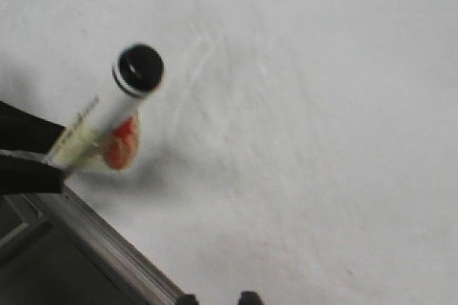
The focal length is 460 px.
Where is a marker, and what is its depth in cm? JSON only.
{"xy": [138, 70], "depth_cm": 14.8}
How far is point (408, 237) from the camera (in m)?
0.193
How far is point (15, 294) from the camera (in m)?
1.313
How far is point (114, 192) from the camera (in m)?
0.283
